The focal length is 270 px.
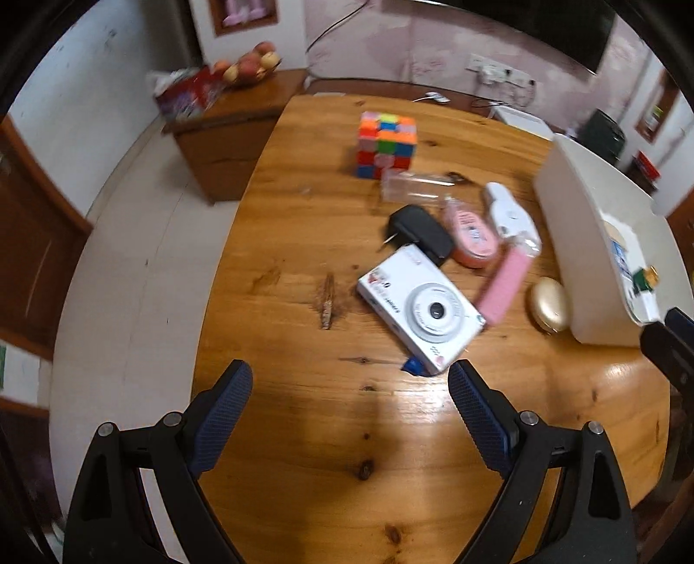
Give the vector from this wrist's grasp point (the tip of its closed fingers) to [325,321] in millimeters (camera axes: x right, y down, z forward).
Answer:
(-16, -12, 69)

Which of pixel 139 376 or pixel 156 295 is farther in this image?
pixel 156 295

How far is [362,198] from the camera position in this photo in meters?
0.250

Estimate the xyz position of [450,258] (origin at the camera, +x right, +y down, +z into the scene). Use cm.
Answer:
(9.2, -2.9, 22.5)

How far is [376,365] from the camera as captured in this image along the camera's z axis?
18.7 cm

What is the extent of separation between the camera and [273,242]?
0.748 feet

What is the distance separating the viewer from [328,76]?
0.942 m

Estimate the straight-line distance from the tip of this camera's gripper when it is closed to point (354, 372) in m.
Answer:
0.059

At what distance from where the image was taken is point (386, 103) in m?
0.340

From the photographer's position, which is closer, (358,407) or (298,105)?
(358,407)

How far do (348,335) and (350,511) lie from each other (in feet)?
0.441

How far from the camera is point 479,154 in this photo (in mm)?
295

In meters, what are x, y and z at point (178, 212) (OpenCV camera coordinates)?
(-0.836, -0.385, 1.083)

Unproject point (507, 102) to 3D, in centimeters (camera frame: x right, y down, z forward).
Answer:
(79.9, -94.4, 90.7)

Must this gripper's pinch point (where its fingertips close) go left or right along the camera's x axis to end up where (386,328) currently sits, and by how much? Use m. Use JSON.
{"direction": "right", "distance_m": 0.029}

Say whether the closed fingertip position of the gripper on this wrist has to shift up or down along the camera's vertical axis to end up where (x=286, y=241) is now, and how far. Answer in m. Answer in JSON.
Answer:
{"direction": "up", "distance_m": 0.078}

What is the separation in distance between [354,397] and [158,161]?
191.2 centimetres

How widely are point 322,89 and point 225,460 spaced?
1241 mm

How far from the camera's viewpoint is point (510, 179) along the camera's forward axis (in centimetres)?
27.8

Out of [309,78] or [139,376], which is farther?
[309,78]

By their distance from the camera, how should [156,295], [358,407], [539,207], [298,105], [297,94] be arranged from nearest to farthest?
[358,407]
[539,207]
[298,105]
[297,94]
[156,295]

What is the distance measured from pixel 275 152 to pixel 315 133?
0.197 feet

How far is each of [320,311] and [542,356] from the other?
201 mm

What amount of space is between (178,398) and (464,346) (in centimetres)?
96.5

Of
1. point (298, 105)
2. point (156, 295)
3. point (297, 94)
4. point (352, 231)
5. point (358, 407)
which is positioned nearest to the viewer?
point (358, 407)

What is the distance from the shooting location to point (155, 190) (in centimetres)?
116.3

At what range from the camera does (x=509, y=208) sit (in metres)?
0.230
